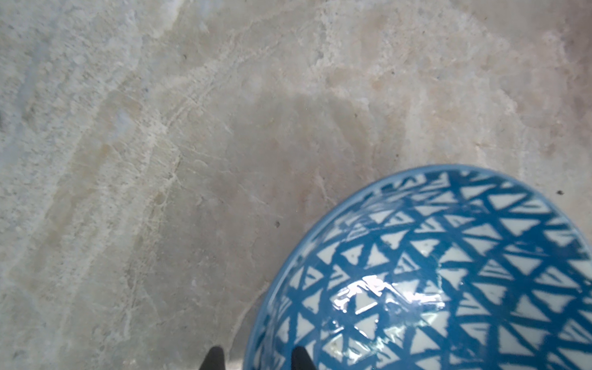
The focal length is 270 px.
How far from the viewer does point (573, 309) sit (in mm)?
100

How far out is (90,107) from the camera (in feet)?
0.344

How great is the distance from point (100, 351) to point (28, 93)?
10.5 centimetres

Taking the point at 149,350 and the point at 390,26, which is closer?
the point at 149,350

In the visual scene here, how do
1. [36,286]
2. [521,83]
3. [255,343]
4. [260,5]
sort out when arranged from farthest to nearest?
[521,83], [260,5], [36,286], [255,343]

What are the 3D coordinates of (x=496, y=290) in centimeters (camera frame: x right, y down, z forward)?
(7.5, 3.8, 11.3)

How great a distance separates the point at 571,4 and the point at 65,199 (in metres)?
0.270

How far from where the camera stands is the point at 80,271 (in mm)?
100

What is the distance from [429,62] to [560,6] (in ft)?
0.274

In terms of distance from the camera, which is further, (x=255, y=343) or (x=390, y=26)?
(x=390, y=26)

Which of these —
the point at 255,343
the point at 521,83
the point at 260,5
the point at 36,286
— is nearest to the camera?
the point at 255,343

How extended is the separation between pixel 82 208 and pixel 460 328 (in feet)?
0.542

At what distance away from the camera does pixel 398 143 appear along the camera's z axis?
14.4 centimetres

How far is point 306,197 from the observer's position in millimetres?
129

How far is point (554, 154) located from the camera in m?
0.170

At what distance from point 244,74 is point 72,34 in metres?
0.072

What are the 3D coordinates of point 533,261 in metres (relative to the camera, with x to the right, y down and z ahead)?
(0.078, 0.024, 0.102)

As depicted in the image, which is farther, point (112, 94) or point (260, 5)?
point (260, 5)

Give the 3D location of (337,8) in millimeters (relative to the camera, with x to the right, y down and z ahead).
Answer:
(18, -77, 138)

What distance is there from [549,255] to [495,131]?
80 mm

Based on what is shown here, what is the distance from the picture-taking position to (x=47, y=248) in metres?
0.097

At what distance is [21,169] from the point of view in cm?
9.6

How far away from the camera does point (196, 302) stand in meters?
0.113
